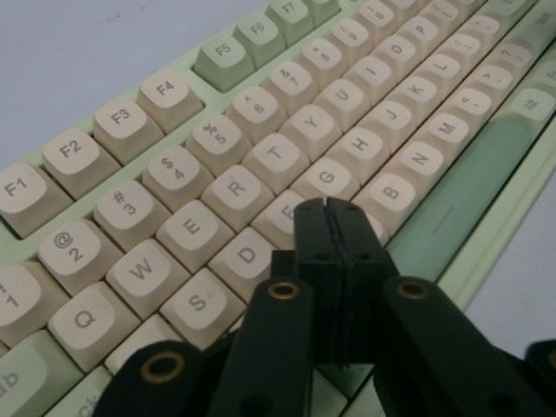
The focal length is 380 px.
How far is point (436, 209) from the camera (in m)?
0.122
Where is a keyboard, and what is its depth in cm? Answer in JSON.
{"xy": [403, 106], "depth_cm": 14.3}
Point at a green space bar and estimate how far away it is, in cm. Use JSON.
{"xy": [426, 242], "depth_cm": 11.6}
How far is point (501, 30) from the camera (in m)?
0.171
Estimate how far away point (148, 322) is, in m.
0.102
